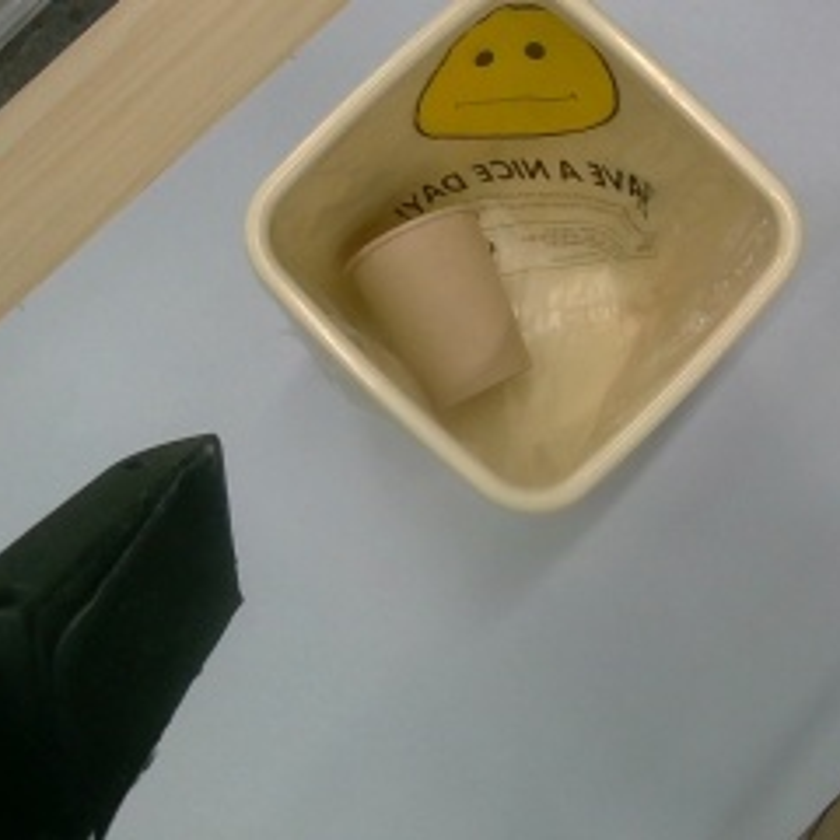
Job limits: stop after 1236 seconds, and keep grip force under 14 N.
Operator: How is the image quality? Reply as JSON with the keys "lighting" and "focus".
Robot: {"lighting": "dim", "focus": "slightly soft"}
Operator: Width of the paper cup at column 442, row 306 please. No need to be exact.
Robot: around 0.06m
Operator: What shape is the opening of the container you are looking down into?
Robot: A square with rounded corners
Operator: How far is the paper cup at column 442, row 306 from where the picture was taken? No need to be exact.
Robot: around 0.34m
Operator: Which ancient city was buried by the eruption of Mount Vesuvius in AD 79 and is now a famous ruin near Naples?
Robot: Pompeii
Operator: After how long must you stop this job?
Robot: I must stop after 1236 seconds.
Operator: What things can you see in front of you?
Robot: I can see a cream container with a yellow face on it, a small cup inside it, a strip of light wood, a pale surface and a dark gripper finger.
